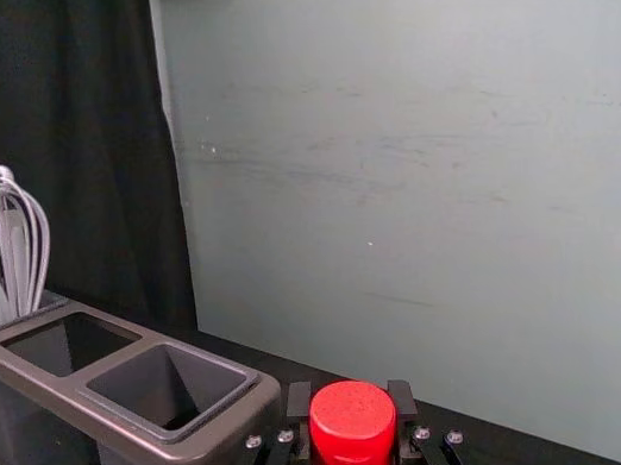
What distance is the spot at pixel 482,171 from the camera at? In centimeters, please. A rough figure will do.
66
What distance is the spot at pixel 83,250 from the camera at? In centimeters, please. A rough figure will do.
91
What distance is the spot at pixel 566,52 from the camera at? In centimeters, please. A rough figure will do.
57
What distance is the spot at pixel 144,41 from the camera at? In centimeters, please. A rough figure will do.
86
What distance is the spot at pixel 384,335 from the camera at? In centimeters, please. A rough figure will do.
82
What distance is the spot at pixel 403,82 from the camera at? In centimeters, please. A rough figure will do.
68
